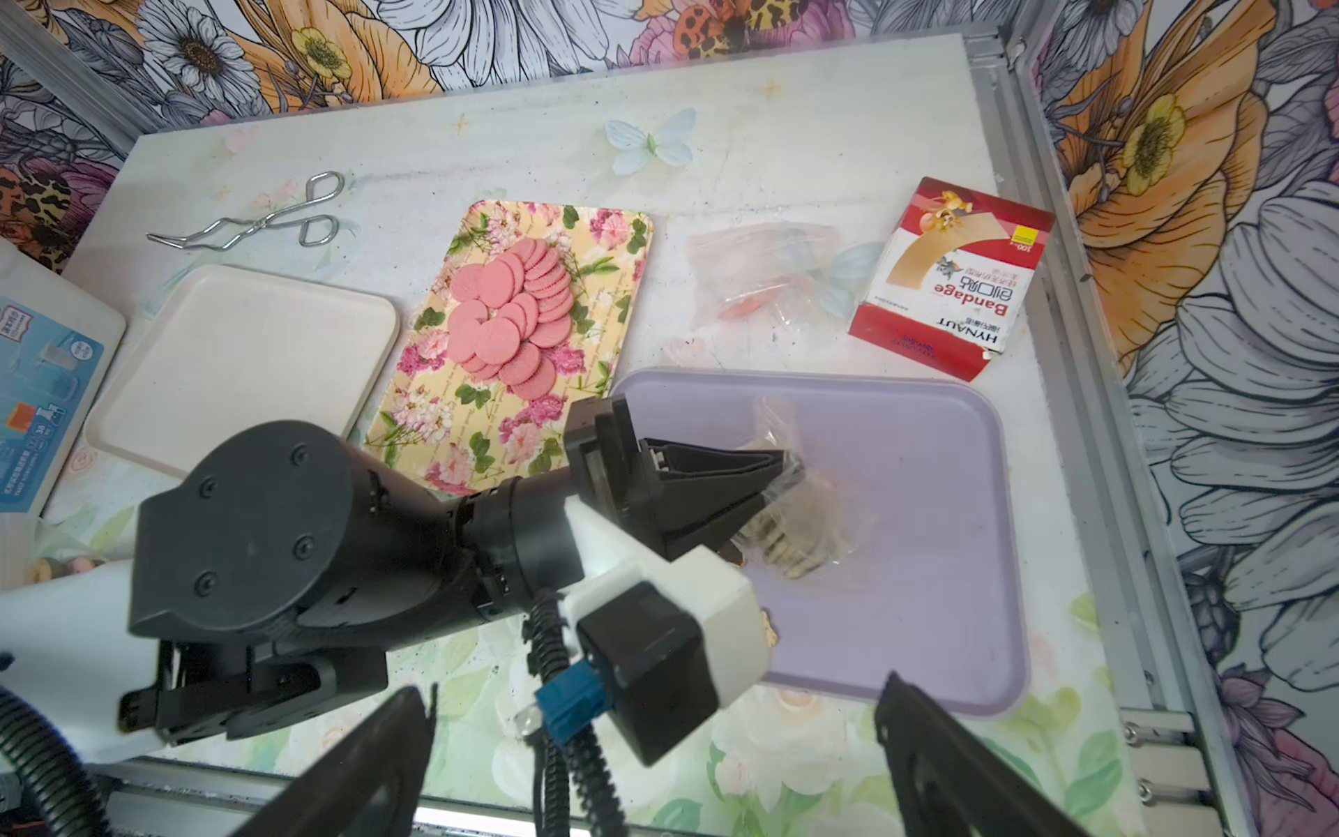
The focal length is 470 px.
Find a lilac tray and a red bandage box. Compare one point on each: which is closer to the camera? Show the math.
Lilac tray: pixel (918, 608), depth ≈ 32.7 cm
Red bandage box: pixel (964, 248), depth ≈ 37.2 cm
Depths: 32.7 < 37.2
Closer: lilac tray
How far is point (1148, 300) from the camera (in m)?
0.384
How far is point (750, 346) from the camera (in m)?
0.414
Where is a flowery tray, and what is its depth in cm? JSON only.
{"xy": [457, 434], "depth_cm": 42.1}
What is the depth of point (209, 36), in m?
0.592
